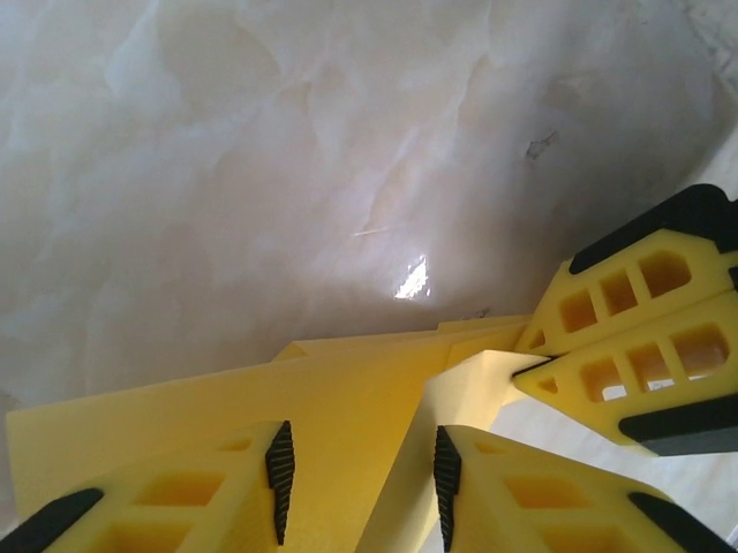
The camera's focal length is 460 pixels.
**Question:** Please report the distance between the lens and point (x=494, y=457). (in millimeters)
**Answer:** 74 millimeters

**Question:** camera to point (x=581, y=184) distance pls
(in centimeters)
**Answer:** 14.0 centimeters

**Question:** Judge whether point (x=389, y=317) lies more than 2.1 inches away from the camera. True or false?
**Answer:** True

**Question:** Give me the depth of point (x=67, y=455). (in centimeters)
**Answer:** 10.5 centimeters

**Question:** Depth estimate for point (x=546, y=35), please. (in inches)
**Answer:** 4.9 inches

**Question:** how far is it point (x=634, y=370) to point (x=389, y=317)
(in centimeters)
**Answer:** 6.2 centimeters

